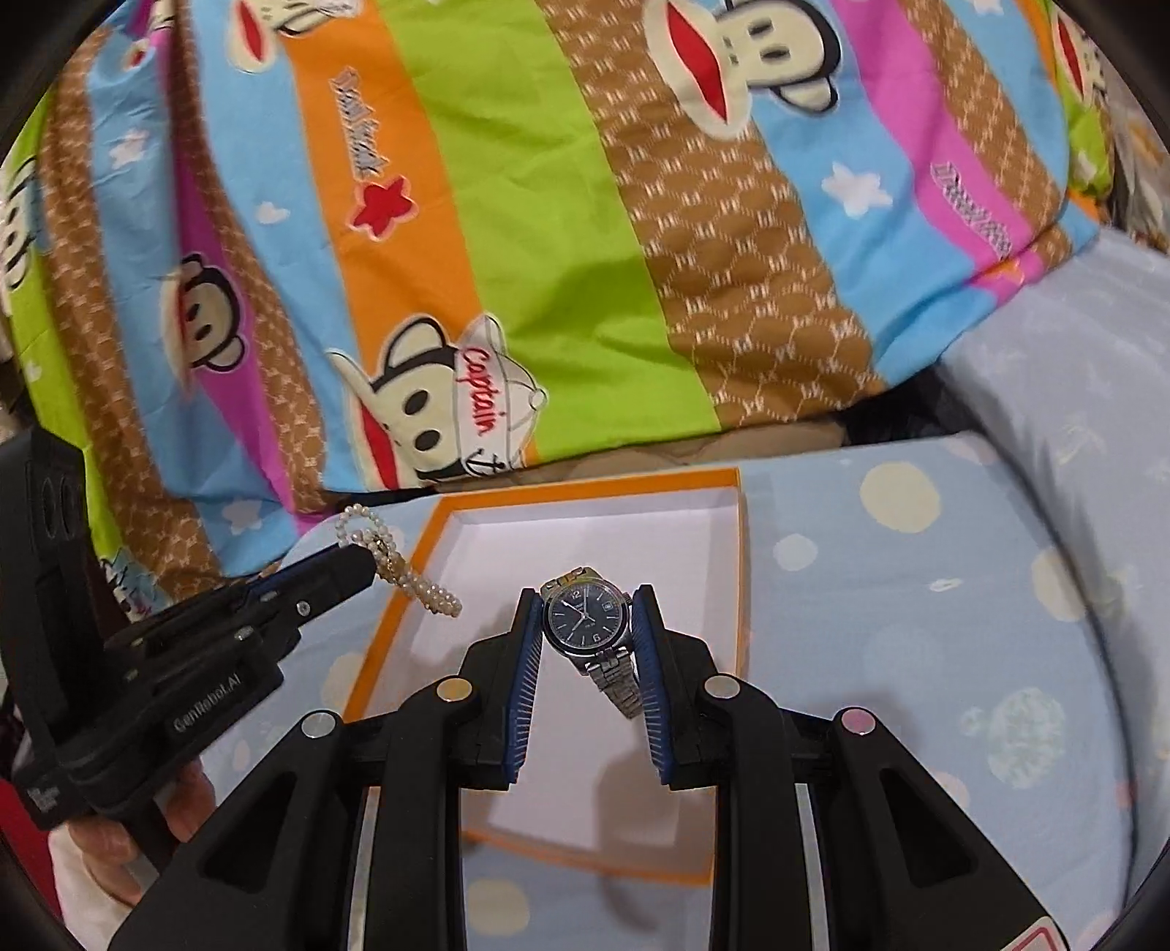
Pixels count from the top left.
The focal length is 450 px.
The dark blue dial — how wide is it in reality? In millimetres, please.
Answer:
19 millimeters
